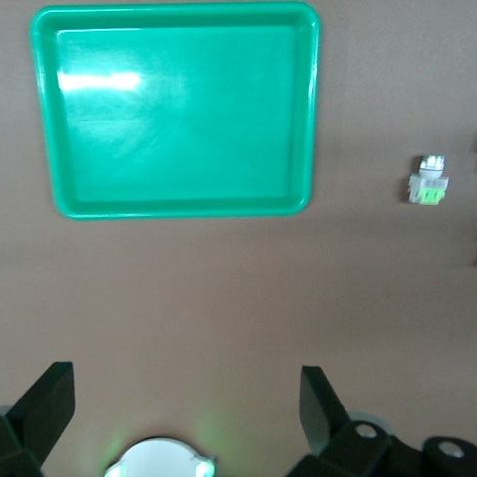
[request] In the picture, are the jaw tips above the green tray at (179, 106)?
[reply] No.
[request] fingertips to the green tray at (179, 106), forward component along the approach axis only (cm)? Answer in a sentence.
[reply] To be level with the green tray at (179, 106), the gripper must still advance 34.6 cm.
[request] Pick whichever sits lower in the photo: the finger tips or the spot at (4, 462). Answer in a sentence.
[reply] The spot at (4, 462) is lower in the photo.
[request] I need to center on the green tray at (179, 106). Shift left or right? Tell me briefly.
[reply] The green tray at (179, 106) lies to the gripper's left.
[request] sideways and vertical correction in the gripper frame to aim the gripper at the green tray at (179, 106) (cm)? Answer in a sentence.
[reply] Move the gripper 3.2 cm to the left and 20.6 cm up.
